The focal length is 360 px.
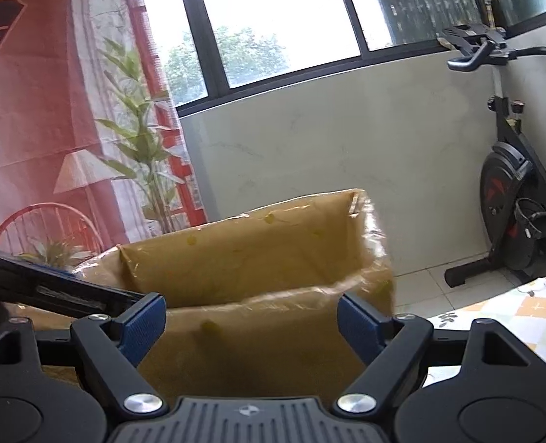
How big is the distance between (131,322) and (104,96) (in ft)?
4.13

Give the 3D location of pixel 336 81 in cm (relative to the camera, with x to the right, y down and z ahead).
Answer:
(28.3, -60.3, 147.8)

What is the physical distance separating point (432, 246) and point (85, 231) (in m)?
1.46

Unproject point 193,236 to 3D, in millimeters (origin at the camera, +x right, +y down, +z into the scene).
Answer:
(-84, 16, 379)

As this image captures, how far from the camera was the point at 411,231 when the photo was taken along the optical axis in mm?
1597

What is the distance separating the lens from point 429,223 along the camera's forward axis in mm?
1577

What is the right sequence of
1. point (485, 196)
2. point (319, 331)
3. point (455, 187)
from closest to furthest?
point (319, 331) → point (485, 196) → point (455, 187)

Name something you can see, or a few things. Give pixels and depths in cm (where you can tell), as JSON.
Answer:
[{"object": "red printed backdrop", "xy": [8, 105], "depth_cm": 84.1}, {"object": "exercise bike", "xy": [515, 198]}]

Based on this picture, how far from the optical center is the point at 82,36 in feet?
3.43

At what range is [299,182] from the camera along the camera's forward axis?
5.245ft

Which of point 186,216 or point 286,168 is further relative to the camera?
point 286,168

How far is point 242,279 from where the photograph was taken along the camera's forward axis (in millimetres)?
372

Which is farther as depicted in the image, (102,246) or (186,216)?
(186,216)

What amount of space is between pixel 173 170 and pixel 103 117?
13.90 inches

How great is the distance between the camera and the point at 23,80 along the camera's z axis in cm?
87.7

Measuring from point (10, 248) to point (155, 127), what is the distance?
0.71 meters

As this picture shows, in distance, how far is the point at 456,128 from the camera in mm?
1447

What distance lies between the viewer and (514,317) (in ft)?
1.27
